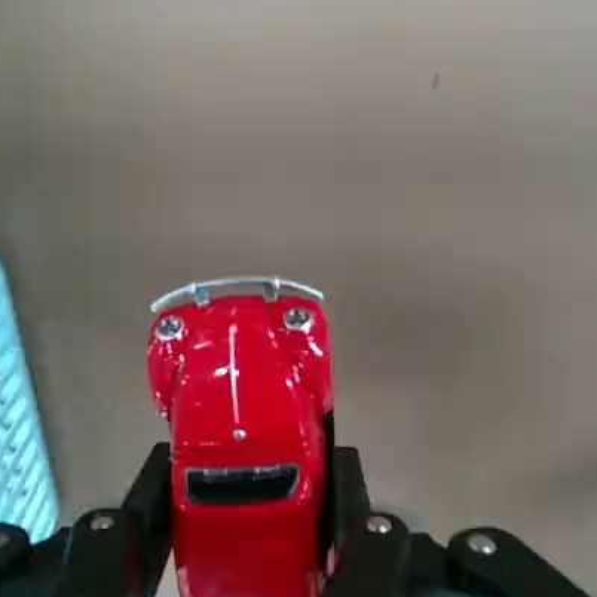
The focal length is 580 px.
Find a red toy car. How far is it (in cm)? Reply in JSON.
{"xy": [238, 349], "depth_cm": 14.0}
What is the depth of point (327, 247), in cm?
41.0
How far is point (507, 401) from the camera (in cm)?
45.4
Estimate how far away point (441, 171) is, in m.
0.392
